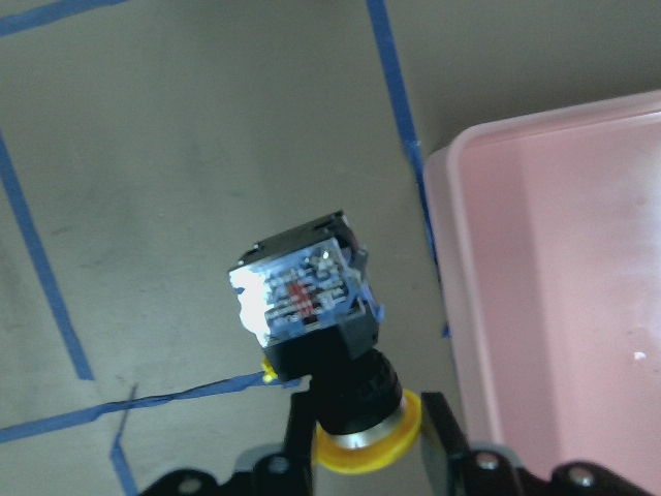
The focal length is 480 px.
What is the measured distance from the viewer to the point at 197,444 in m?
0.32

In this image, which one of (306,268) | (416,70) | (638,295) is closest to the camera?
(306,268)

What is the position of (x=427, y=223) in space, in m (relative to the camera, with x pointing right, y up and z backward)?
(0.057, 0.016, -0.289)

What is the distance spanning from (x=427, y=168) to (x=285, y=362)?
16.8 cm

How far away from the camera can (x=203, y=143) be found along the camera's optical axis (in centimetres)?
28.2

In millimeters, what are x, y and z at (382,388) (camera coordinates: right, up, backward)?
(15, -41, -142)

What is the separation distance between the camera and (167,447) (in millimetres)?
317

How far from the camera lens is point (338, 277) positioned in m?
0.13

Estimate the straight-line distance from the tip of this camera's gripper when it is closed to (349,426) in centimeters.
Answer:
2.2

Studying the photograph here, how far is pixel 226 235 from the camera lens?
292 mm

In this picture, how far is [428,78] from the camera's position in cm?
27.5

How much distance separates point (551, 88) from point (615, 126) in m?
0.04

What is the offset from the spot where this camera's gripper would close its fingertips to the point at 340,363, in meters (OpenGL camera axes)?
(-0.010, 0.025, 0.021)

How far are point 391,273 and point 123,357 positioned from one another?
17.9 centimetres

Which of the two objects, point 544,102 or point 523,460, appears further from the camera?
point 523,460

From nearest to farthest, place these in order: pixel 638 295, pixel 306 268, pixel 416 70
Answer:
pixel 306 268 < pixel 416 70 < pixel 638 295

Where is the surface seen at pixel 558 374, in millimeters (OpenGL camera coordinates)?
(144, -79, -304)

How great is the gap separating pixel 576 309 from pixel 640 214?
6.8 cm

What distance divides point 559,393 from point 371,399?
0.22 m

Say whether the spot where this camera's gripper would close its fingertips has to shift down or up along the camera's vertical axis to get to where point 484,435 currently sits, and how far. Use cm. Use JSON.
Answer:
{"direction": "down", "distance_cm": 4.5}

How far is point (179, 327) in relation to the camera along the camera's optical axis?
0.992ft

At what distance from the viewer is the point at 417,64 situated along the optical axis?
274 mm

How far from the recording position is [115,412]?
12.31 inches

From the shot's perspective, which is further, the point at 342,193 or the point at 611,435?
the point at 611,435

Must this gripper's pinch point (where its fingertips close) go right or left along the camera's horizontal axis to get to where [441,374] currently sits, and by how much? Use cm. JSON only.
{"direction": "right", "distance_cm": 5.8}

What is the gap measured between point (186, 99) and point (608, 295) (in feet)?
0.92

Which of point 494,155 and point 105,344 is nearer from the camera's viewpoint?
point 494,155
